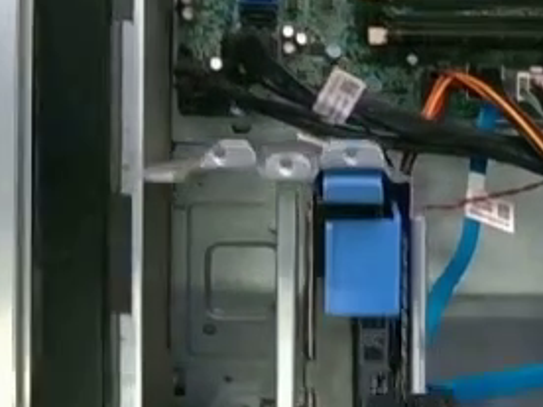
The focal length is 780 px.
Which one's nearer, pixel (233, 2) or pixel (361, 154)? Pixel (361, 154)
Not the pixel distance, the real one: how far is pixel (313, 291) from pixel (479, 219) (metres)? ~0.107 m
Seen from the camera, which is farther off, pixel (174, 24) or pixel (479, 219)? Pixel (174, 24)
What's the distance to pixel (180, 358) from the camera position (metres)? ~0.379 m
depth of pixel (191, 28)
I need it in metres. ~0.352 m
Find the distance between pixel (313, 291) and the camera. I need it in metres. ~0.225 m
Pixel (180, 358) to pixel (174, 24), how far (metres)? ~0.155 m
